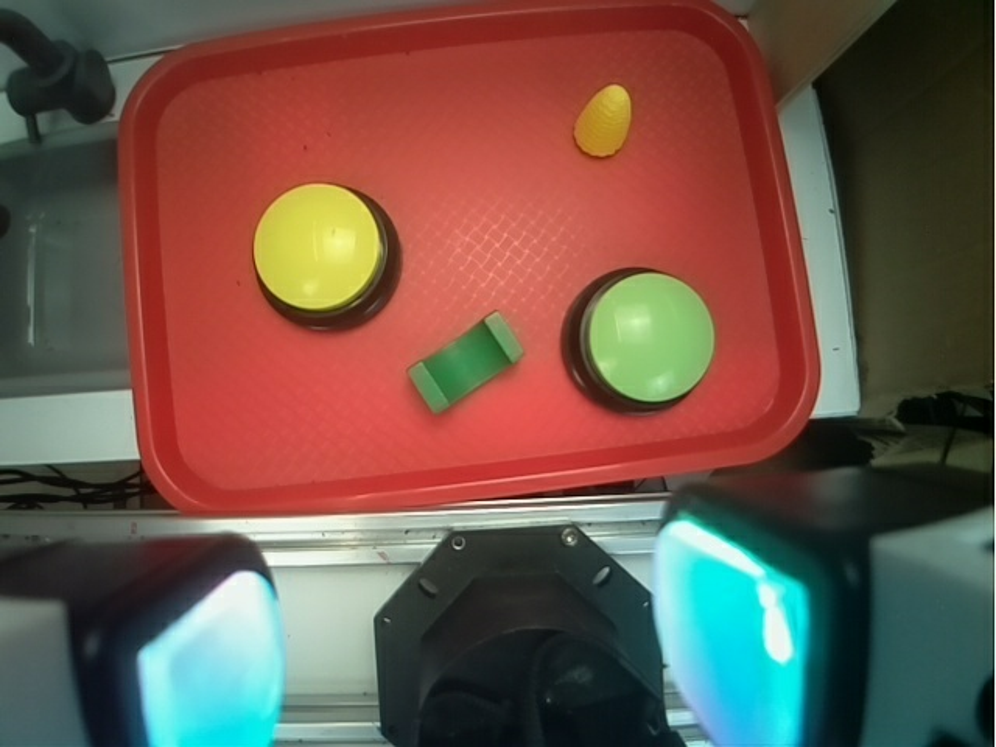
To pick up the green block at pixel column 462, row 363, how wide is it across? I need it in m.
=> roughly 0.030 m
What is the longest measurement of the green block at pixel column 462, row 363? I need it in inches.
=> Approximately 2.4 in.
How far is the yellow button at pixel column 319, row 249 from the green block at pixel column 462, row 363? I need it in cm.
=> Just about 10.1 cm.
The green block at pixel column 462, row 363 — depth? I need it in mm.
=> 295 mm, roughly.
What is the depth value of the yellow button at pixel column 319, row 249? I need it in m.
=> Roughly 0.279 m from the viewpoint.
